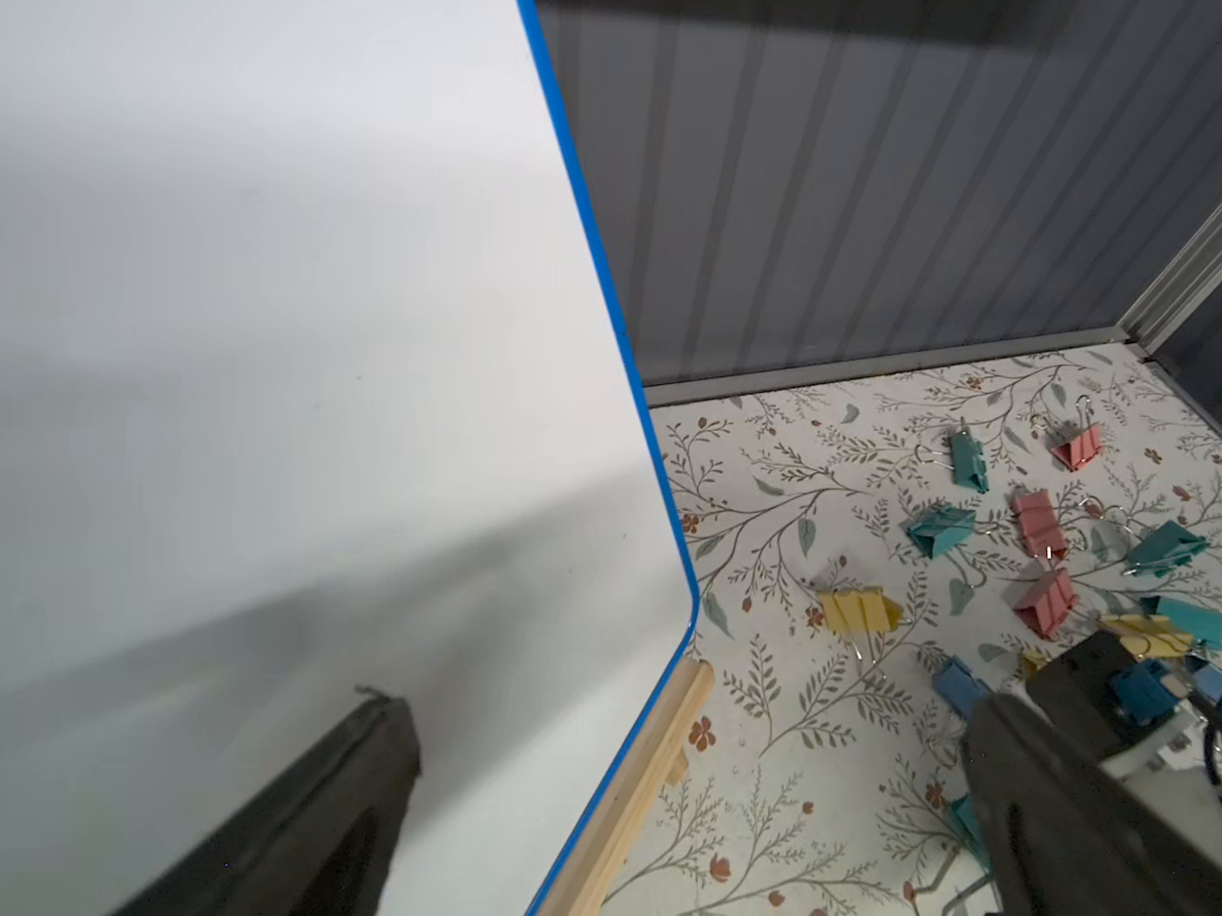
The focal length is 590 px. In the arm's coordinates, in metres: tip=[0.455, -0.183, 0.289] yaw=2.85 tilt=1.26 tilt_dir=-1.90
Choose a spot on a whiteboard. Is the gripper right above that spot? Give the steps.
Whiteboard: pixel (206, 325)
Spot straight below the gripper: below the picture
Offset right in the picture ≈ -0.093 m
Offset up in the picture ≈ 0.055 m
Picture right, in the arm's axes = (cos(yaw), sin(yaw)) = (cos(2.85), sin(2.85)) = (-0.958, 0.287)
Picture up, in the arm's axes = (-sin(yaw), cos(yaw)) = (-0.287, -0.958)
Move = offset right · picture right + offset up · picture up = -0.093 · (-0.958, 0.287) + 0.055 · (-0.287, -0.958) = (0.073, -0.079) m
Target = tip + move = (0.455, -0.183) + (0.073, -0.079) = (0.528, -0.262) m
Length of the move = √(0.073² + (-0.079)²) = 0.108 m
Lined up (within 0.02 m)? 0.108 ≥ 0.02, so no
